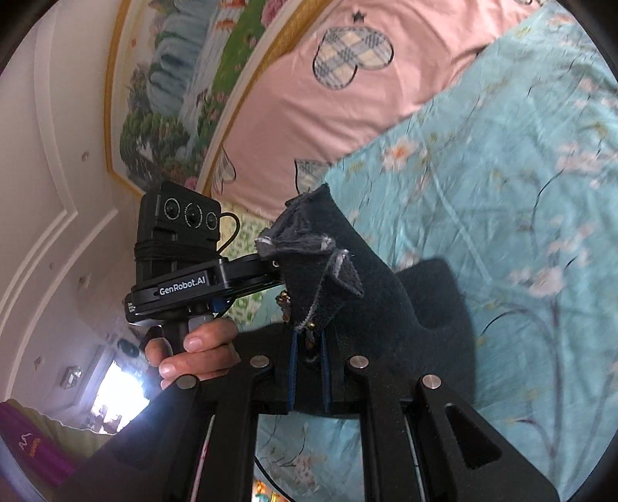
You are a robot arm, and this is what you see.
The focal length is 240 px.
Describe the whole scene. A gripper in the foreground holds a piece of dark fabric over a bed with a light blue floral cover. A hand holds another black device labeled GenRobot.AI beside it. Behind them are a pink pillow and a gold-framed landscape picture on the wall.
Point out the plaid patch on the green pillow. The pillow with the plaid patch is pink, not green.
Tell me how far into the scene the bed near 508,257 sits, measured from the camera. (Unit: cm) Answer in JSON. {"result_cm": 12.9}
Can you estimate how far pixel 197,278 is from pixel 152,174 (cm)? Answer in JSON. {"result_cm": 158.6}
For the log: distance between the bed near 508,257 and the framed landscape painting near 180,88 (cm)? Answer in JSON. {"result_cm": 122.3}
